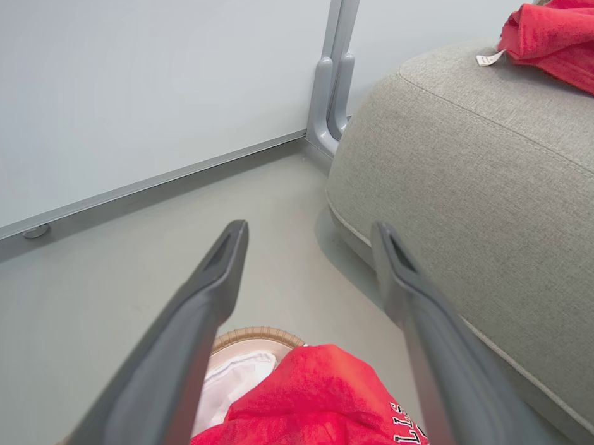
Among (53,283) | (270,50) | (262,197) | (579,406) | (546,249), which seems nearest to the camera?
(546,249)

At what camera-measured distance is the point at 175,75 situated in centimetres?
43.9

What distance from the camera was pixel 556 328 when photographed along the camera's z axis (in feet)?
0.961

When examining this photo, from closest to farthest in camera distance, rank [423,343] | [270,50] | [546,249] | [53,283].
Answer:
[423,343], [546,249], [53,283], [270,50]

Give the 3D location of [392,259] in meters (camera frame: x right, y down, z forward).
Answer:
(0.028, 0.011, 0.089)

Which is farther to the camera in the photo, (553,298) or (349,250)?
(349,250)

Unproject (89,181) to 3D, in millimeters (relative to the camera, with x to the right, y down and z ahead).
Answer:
(-309, -62, 457)

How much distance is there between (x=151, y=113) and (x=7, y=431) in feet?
1.400

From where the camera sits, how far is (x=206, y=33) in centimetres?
42.9

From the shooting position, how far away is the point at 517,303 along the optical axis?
1.025 ft

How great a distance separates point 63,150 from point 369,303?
1.635ft

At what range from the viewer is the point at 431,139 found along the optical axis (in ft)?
1.064

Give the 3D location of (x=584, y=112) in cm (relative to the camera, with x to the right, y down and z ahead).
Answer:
(28.2, -10.8, 28.4)

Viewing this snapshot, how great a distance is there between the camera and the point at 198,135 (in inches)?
20.83

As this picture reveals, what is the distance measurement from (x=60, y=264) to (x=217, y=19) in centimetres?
43.7

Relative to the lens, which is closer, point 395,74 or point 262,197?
point 395,74

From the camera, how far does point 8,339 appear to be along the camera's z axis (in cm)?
39.1

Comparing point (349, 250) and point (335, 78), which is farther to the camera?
point (335, 78)

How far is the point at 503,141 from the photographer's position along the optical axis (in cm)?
28.7

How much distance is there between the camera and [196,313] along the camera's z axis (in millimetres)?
72

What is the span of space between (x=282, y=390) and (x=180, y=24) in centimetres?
45.5

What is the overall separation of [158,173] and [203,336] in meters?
0.515

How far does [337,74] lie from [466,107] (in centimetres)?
40.6
